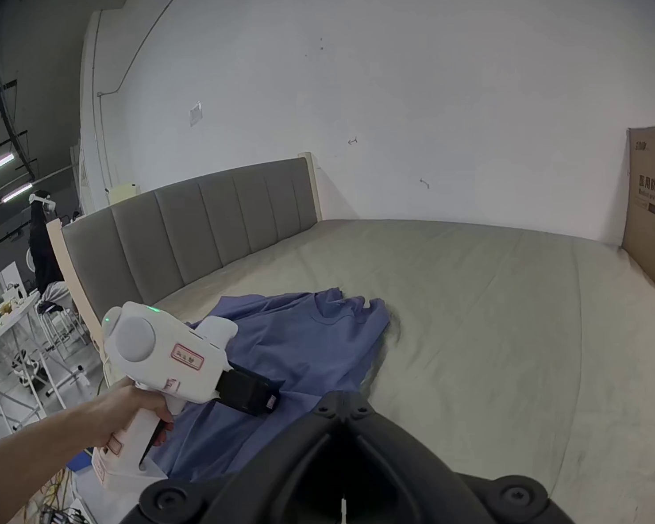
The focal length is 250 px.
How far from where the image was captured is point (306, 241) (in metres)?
1.004

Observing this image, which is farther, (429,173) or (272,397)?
(429,173)

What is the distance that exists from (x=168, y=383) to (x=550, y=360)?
47.5cm

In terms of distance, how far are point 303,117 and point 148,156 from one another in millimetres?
2580

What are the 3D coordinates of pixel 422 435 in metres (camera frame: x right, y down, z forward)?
(0.103, 0.187, 0.217)

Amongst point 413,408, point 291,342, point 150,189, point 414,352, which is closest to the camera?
point 413,408

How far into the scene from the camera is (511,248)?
633mm

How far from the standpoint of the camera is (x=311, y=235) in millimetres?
1087

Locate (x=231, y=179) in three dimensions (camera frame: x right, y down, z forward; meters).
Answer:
(-0.371, -0.327, 0.910)

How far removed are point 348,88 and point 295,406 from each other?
4.170ft

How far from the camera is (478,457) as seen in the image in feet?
0.561

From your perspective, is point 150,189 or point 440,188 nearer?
point 440,188

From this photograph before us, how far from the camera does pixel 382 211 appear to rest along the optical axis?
3.898 feet

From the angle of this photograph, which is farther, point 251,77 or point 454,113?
point 251,77

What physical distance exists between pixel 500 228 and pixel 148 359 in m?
1.088

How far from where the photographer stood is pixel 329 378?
30.7 cm

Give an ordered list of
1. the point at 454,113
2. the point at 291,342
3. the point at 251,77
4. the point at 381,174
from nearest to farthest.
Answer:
1. the point at 291,342
2. the point at 454,113
3. the point at 381,174
4. the point at 251,77

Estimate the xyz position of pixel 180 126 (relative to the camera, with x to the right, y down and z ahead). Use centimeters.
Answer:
(-137.3, -129.8, 190.7)

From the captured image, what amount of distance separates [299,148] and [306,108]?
0.763ft

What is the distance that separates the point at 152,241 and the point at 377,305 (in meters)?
0.707

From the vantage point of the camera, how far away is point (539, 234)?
72.0 cm

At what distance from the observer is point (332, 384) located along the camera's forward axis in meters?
0.295

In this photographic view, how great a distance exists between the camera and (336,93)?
1.075 metres
